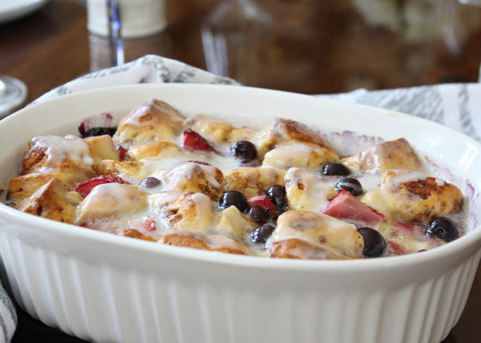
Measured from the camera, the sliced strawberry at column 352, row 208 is 40.1 centimeters away.
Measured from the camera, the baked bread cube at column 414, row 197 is 41.8 centimeters away.
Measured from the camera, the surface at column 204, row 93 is 50.9 centimeters away.
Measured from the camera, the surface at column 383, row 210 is 41.5 centimeters away.
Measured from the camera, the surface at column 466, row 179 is 43.7 centimeters away.
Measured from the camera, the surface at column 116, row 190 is 40.2 centimeters away.
